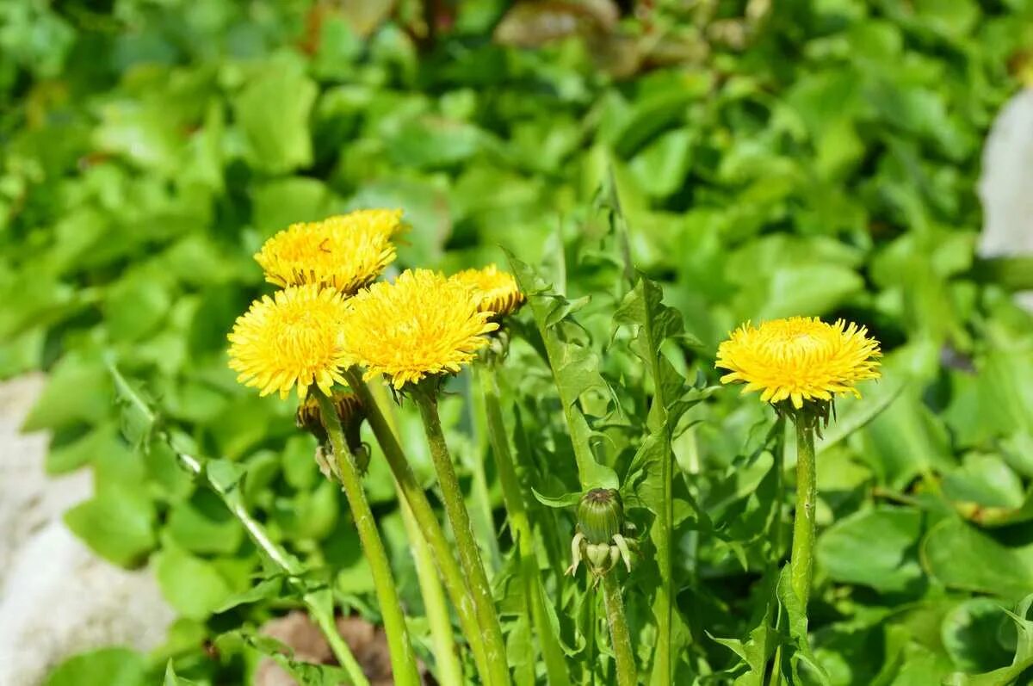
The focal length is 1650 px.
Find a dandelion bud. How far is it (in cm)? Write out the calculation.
Position in the image: (601, 534)
Endpoints: (597, 583), (604, 489)
Span in the image = sqrt((604 - 597)^2 + (583 - 489)^2) = 94 px
Actual span: about 2.2 cm
Distance = focal length * actual span / span in the image = 1650 * 2.2 / 94 = 38.6 cm
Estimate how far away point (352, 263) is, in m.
0.42
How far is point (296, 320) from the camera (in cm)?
39.5
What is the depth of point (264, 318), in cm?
39.9
